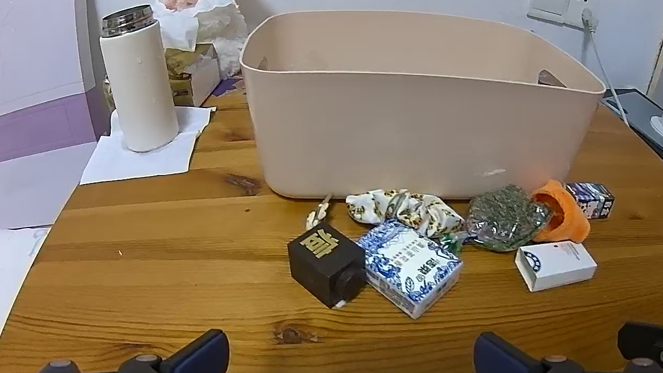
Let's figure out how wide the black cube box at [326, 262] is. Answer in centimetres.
Approx. 5.3 cm.

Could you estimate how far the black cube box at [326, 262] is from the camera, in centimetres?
Approx. 23.9 cm.

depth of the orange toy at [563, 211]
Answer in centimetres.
Approx. 27.2 cm.

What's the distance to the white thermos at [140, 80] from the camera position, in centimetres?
Approx. 33.2 cm.

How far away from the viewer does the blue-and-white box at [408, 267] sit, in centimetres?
Approx. 24.9 cm.

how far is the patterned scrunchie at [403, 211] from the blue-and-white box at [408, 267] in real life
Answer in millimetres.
Approx. 45 mm.

